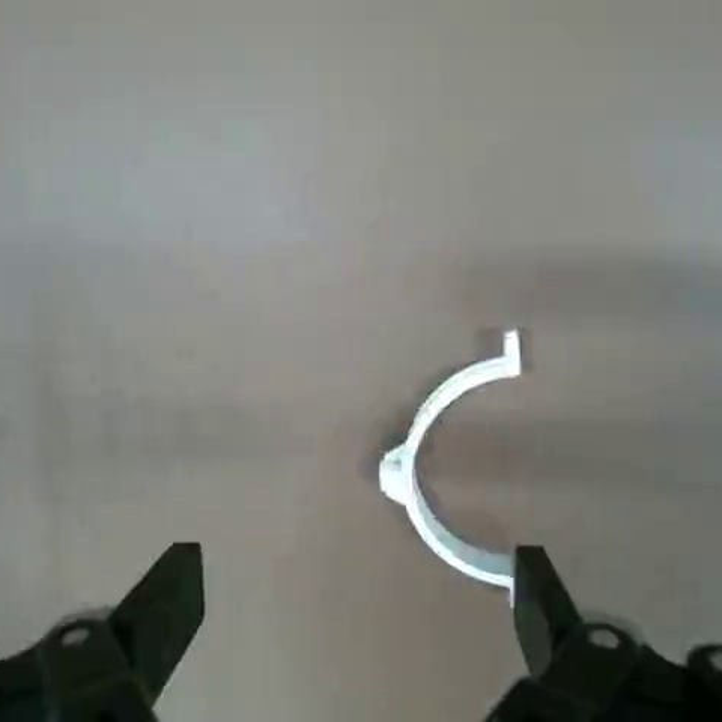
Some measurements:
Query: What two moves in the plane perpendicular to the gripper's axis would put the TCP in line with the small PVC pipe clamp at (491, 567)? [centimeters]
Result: Right by 6.0 cm / down by 8.0 cm.
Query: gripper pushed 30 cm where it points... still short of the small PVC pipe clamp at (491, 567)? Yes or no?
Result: No.
